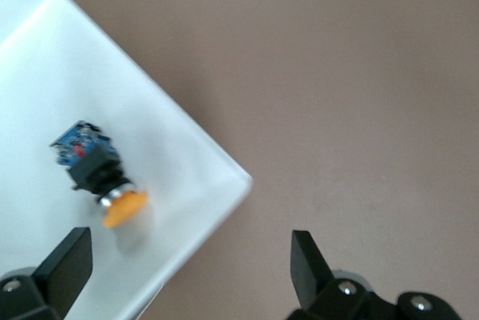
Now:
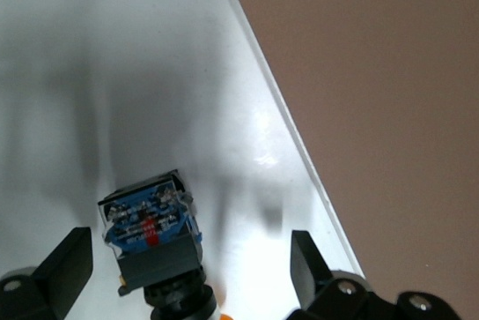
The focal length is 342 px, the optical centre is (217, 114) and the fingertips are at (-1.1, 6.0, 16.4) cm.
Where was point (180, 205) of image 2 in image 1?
[92, 133]
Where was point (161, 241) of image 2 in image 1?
[86, 153]
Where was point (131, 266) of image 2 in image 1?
[75, 171]
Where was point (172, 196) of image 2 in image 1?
[86, 130]
